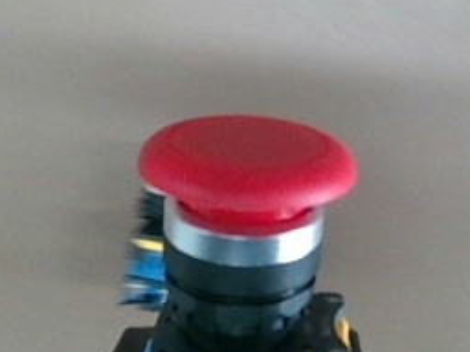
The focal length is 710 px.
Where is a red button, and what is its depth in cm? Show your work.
Position in the image: (246, 175)
Edge pixels: (142, 175), (355, 175)
Apparent size = 355 - 142 = 213 px
Physical size ~ 3.8 cm
Depth = focal length * physical size / apparent size = 710 * 3.8 / 213 = 12.7 cm
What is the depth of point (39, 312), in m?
0.39
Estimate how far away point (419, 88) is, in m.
0.36
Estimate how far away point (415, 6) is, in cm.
35.3
